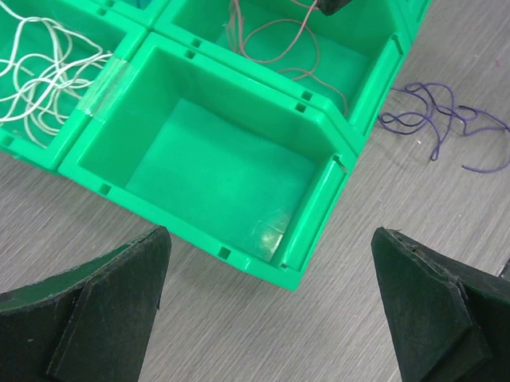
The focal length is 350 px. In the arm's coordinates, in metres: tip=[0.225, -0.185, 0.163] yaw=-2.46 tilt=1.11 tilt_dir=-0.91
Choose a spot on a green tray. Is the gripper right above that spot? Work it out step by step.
Green tray: pixel (204, 150)
Where the gripper would land: (271, 252)
Offset right in the image ≈ -0.061 m
Offset up in the image ≈ 0.092 m
Image right, in the arm's axes = (cos(yaw), sin(yaw)) = (cos(-2.46), sin(-2.46)) = (-0.777, -0.630)
Image up, in the arm's axes = (-sin(yaw), cos(yaw)) = (0.630, -0.777)
Move = offset right × image right + offset up × image up = -0.061 × (-0.777, -0.630) + 0.092 × (0.630, -0.777) = (0.105, -0.033) m
Goal = tip + move = (0.225, -0.185) + (0.105, -0.033) = (0.330, -0.218) m
Length of the move = √(0.105² + (-0.033)²) = 0.110 m
Lined up (within 0.02 m)? 0.110 ≥ 0.02, so no
